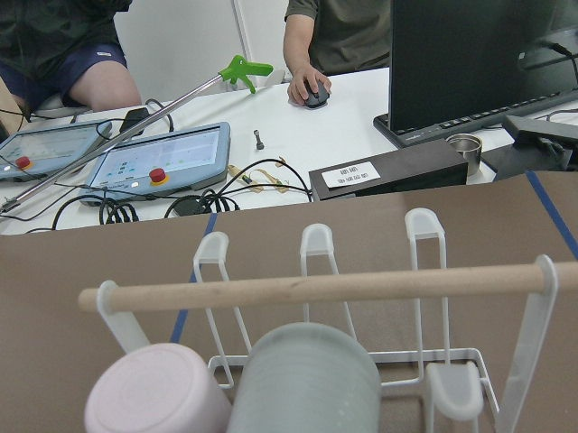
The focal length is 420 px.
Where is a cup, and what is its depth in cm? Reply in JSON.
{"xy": [466, 143], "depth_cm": 70.4}
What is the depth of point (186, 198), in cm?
65.0
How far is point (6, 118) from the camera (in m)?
1.18
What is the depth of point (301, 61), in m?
1.13
